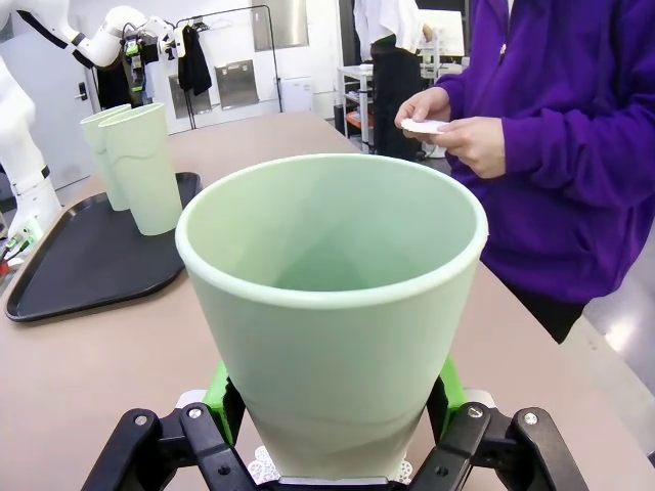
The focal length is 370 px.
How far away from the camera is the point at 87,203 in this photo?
0.562 meters

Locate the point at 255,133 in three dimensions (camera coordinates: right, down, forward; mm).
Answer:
(-179, -283, 814)

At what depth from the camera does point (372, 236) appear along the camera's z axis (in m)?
0.131

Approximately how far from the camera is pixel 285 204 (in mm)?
125

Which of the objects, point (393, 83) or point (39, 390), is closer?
point (39, 390)

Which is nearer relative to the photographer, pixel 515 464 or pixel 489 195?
pixel 515 464

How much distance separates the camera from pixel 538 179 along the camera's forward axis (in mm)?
421

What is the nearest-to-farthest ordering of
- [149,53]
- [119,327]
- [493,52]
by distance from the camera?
[119,327]
[493,52]
[149,53]

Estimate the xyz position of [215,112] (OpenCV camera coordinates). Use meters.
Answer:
(-1.295, -1.590, 3.756)

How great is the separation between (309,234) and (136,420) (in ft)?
0.278

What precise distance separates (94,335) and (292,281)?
0.910 ft

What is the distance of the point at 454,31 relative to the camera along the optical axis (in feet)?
8.526

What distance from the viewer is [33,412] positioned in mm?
222

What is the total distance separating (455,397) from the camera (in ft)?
0.335

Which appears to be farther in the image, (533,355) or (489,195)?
(489,195)

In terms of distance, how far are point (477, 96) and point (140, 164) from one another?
0.470 m

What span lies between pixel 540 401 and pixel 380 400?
19.3 cm

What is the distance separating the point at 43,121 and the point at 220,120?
2.112m

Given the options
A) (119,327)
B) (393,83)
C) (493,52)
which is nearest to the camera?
(119,327)

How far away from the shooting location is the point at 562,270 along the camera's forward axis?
0.495 meters

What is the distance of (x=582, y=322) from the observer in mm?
1422

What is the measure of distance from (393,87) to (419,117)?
185.0 centimetres

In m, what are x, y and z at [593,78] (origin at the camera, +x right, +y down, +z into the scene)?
(0.332, -0.227, 0.352)
